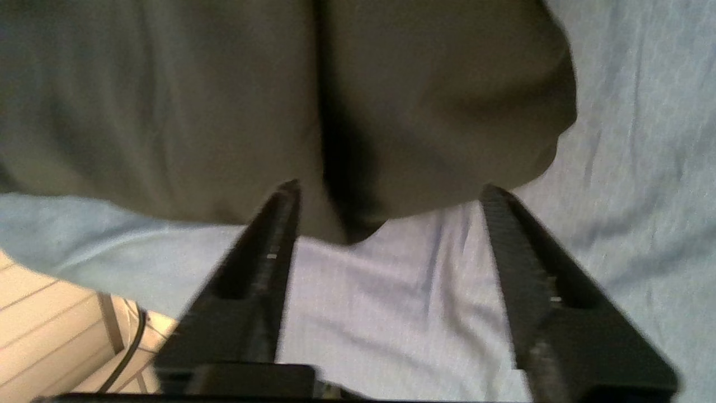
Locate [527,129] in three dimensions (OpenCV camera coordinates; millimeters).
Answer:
(72, -31, 153)

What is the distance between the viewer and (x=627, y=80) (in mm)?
170

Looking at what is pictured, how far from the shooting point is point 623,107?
175 mm

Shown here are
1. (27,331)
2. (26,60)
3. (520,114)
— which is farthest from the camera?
(27,331)

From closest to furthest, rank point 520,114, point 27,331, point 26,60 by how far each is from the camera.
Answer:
1. point 520,114
2. point 26,60
3. point 27,331

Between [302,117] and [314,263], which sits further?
[314,263]

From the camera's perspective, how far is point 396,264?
0.810 feet

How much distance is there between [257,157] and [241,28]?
0.055 m

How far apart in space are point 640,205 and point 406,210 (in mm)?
124

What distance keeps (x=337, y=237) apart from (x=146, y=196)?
12.5cm

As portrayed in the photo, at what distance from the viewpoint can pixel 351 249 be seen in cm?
25.8

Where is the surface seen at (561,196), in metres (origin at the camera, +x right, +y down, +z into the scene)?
(0.113, -0.004, 0.201)

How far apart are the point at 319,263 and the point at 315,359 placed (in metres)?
0.100

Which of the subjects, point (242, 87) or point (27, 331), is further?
point (27, 331)

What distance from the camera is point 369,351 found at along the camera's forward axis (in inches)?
11.19

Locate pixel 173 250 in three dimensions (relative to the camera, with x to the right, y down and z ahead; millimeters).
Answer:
(-163, 42, 316)

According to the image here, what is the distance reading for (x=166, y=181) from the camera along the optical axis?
0.205 m

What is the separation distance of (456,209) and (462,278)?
0.158 ft

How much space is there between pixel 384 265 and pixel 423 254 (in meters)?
0.030

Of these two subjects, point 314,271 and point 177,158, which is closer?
point 177,158

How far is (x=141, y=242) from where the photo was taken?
32.2 cm

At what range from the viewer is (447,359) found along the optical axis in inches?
10.21

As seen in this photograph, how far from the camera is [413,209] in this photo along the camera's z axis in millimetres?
188
